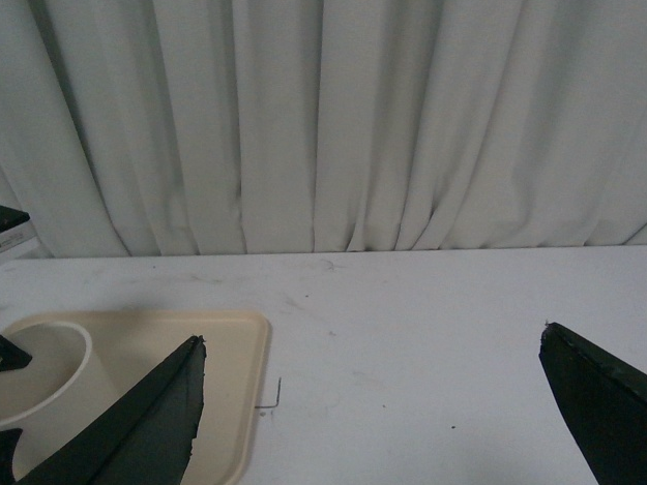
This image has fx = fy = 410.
Prompt: What distance is the plate at pixel x=224, y=345 from the camera at in mm? No need to be exact. Number only.
Response: 465

Prompt: Work out how far the spot at x=584, y=311 is from the plate at pixel x=224, y=345. Answer in mm. No need to be exact. Number only.
Response: 446

Prompt: What distance separates the spot at x=537, y=155 from the camera in mm? No need to be exact. Number only.
Response: 552

Prompt: What's the range from the camera to the spot at x=238, y=53 in mm? No need to be exact. Number only.
Response: 447

Prompt: Tell me how far into the scene the spot at x=520, y=66 sits, measured from the camera. Answer in mm. No need to be exact. Number only.
Response: 483

Prompt: Find how much deeper the spot at x=453, y=213 is than the spot at x=59, y=62 in this image. Answer in mm. No need to be exact. Number only.
Response: 113

Prompt: Please determine how far apart the spot at x=59, y=62 and the spot at x=520, y=66 are. Answer in mm. No need to be exact. Number only.
Response: 537

Prompt: Range to the spot at x=584, y=311 in mm? No need to be exact. Number only.
Response: 517

